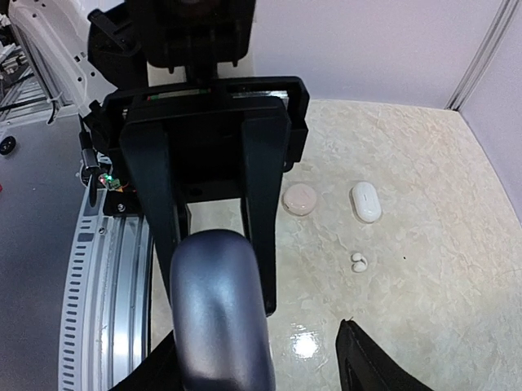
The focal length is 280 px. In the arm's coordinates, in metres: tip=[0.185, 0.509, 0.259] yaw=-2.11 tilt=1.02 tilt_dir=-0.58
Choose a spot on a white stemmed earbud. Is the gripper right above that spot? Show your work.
White stemmed earbud: at (360, 266)
Going straight down, the gripper lands at: (265, 337)
Error right in the image ≈ 0.145 m
Error up in the image ≈ 0.105 m
Image right, in the arm's axes = (cos(yaw), sin(yaw)) = (cos(-2.11), sin(-2.11)) = (-0.513, -0.858)
Image up, in the arm's axes = (-sin(yaw), cos(yaw)) = (0.858, -0.513)
Move = error right × image right + error up × image up = 0.145 × (-0.513, -0.858) + 0.105 × (0.858, -0.513) = (0.016, -0.178) m
Target = tip + move = (0.185, 0.509) + (0.016, -0.178) = (0.201, 0.331) m
Distance to move = √(0.016² + (-0.178)²) = 0.179 m
Lined up (within 0.02 m)? 0.179 ≥ 0.02, so no
